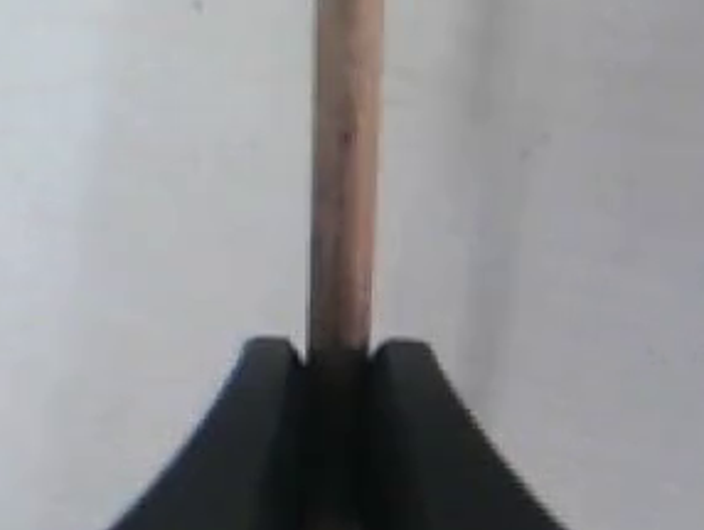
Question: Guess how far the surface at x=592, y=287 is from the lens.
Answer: 17.7 cm

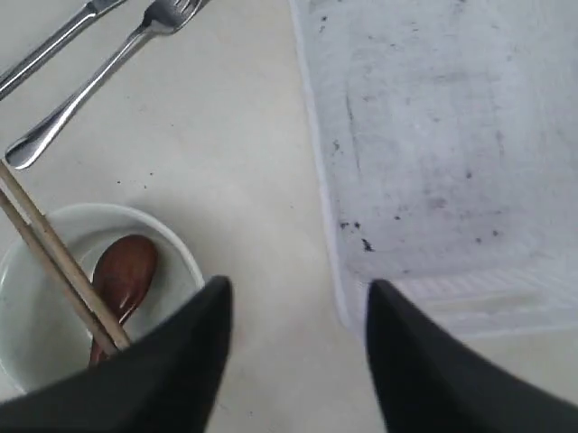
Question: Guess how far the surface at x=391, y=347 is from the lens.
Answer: 9.6 cm

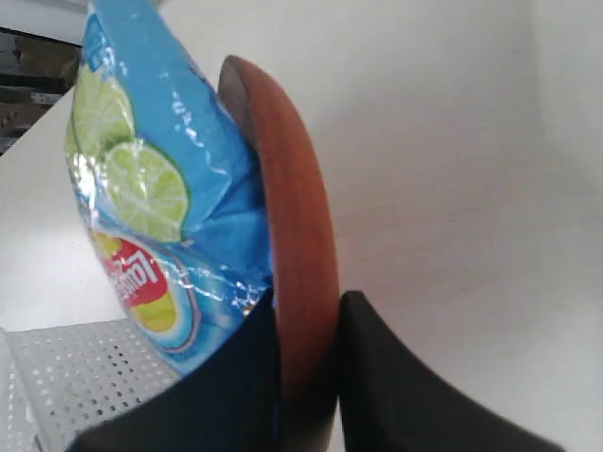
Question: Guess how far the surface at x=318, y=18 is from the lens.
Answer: 22.0 cm

